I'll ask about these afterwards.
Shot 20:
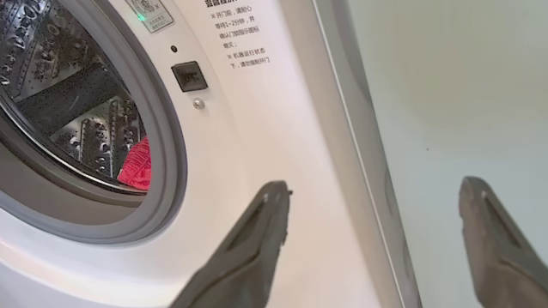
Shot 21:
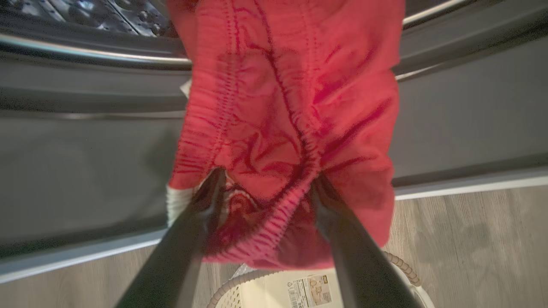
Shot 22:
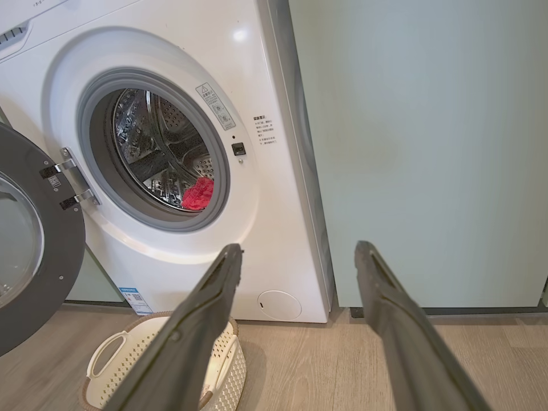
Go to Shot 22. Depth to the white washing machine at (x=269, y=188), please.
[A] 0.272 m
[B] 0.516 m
[B] 0.516 m
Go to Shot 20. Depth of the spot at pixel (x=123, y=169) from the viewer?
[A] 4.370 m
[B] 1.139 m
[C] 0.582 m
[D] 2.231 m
[C] 0.582 m
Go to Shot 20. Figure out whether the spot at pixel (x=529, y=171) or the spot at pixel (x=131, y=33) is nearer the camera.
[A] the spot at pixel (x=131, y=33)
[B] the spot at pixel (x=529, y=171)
[B] the spot at pixel (x=529, y=171)
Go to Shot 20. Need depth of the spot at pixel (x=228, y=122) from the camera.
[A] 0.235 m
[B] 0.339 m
[B] 0.339 m
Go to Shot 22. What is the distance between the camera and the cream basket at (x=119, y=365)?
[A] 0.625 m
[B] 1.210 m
[A] 0.625 m
